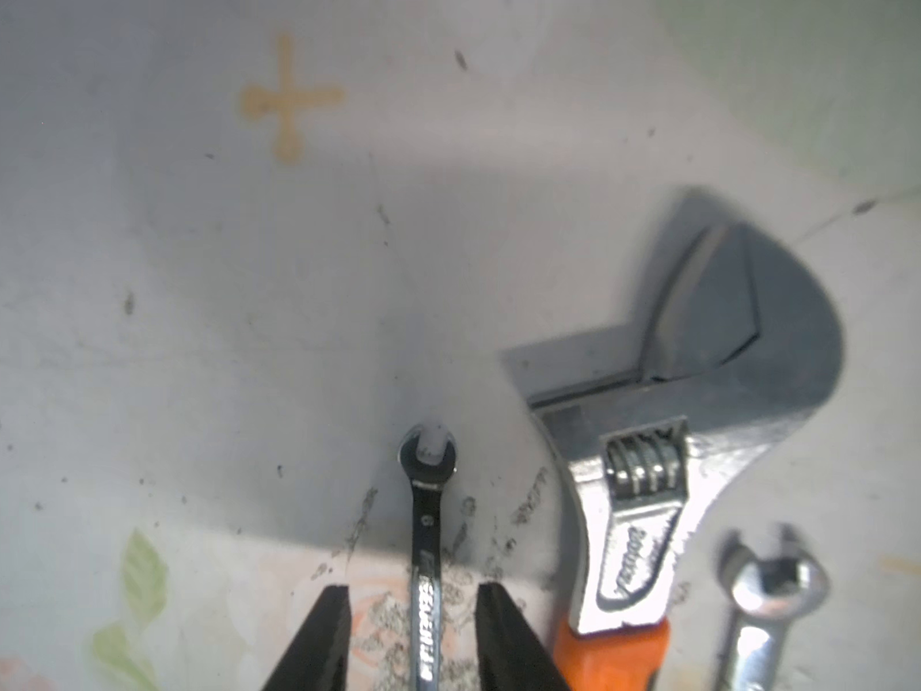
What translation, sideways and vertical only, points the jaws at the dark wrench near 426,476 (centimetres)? Right by 0.4 centimeters and up by 1.9 centimeters
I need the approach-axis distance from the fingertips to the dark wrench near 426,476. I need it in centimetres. 1.6 centimeters
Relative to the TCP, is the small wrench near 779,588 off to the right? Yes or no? Yes
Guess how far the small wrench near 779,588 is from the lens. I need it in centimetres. 9.7 centimeters
